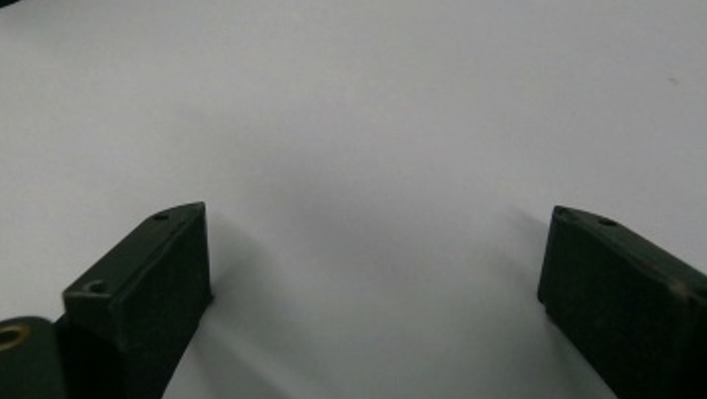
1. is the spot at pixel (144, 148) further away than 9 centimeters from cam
yes
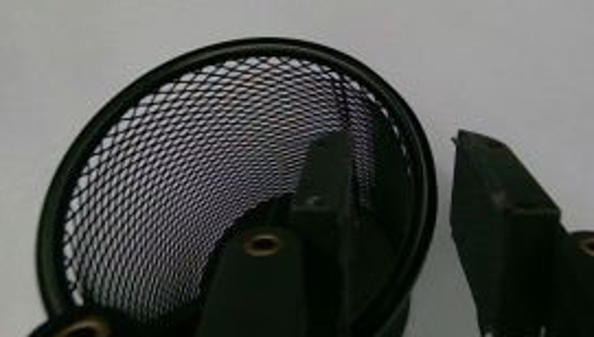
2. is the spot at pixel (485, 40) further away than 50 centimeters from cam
no
